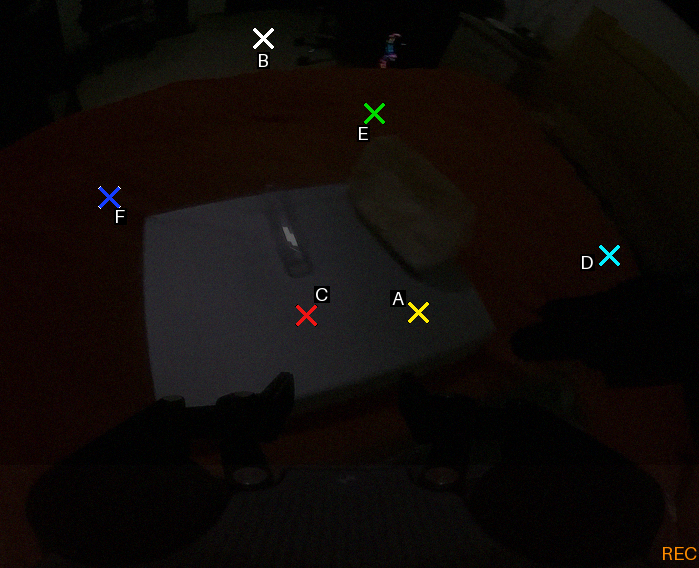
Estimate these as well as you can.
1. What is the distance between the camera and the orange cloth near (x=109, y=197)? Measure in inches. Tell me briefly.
It's 15.2 inches away.
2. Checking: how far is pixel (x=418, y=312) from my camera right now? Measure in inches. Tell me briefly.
It's 13.7 inches away.
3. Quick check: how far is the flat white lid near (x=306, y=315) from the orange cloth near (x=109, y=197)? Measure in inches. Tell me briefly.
About 13.2 inches apart.
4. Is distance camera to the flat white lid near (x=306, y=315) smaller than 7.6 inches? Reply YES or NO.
NO
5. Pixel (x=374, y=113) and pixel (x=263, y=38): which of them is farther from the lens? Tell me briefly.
pixel (x=263, y=38)
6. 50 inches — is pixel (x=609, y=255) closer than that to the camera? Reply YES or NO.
YES
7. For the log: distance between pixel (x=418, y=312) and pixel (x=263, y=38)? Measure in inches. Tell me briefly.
Looks like 85.6 inches.
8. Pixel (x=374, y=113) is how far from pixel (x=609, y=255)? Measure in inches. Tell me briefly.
About 22.8 inches apart.
